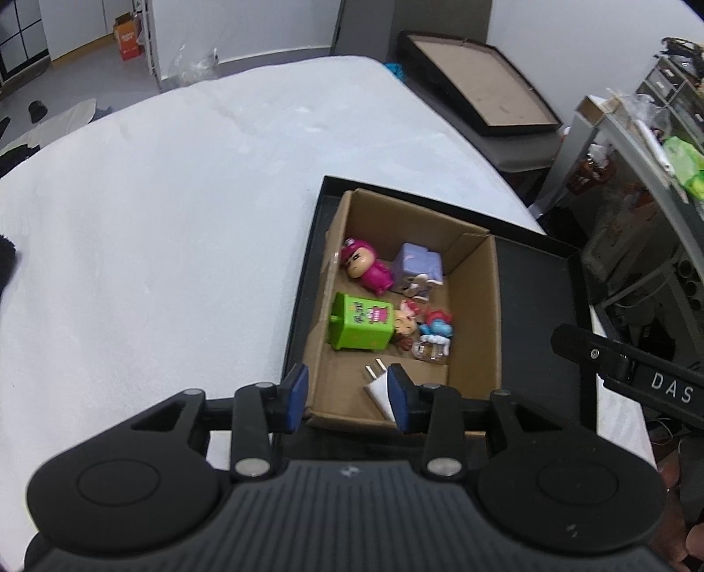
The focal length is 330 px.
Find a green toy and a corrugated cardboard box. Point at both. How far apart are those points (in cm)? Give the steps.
Green toy: at (360, 322), depth ≈ 26.9 cm
Corrugated cardboard box: at (341, 404), depth ≈ 27.9 cm
Offset across the image ≈ 7.6 cm
Depth offset = 27.9 − 26.9 = 1.0 cm
Distance = √(offset across the image² + depth offset²) = √(7.6² + 1.0²) = 7.7 cm
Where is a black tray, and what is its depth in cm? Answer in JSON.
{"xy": [541, 279], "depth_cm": 40.1}
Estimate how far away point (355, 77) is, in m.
0.531
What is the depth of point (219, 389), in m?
0.272
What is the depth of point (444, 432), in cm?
7.2
